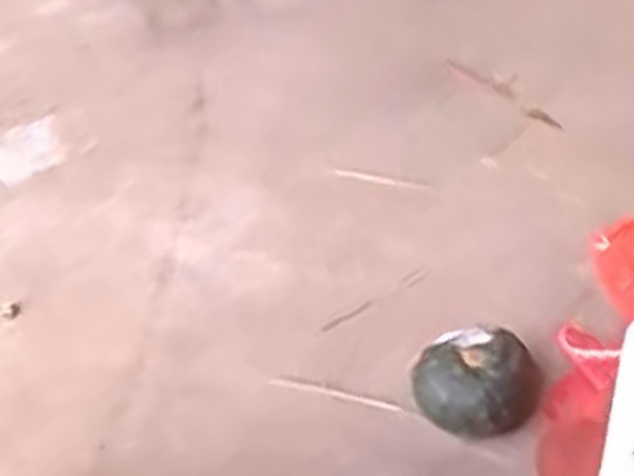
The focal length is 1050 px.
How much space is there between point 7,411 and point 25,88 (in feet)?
1.54

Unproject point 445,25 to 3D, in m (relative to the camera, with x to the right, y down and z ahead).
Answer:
(0.154, -0.254, 1.257)

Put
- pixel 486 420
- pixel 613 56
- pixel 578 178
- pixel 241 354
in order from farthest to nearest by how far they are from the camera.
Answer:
pixel 613 56
pixel 578 178
pixel 241 354
pixel 486 420

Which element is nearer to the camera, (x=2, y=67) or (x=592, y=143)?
(x=592, y=143)

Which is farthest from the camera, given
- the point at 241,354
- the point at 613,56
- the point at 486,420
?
the point at 613,56

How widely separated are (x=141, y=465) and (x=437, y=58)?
0.61 metres

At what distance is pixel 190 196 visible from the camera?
1061 mm

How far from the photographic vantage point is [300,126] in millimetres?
1155

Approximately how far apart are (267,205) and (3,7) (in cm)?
51.9

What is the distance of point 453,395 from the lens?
800 millimetres

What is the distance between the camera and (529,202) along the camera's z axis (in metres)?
1.06

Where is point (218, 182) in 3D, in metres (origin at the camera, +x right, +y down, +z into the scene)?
(-0.101, -0.057, 1.079)

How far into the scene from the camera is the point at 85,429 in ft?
2.83

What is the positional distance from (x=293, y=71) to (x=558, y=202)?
35.0cm

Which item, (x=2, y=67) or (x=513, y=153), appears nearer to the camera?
(x=513, y=153)

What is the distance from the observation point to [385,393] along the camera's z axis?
0.89m

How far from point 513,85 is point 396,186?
8.93 inches

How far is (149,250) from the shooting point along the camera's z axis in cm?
100.5

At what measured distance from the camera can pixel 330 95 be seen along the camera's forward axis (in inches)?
46.50

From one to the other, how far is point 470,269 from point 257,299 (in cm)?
20.1

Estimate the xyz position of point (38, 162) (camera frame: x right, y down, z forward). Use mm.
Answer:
(-295, -80, 1112)

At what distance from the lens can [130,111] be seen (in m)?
1.18

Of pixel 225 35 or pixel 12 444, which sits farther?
pixel 225 35
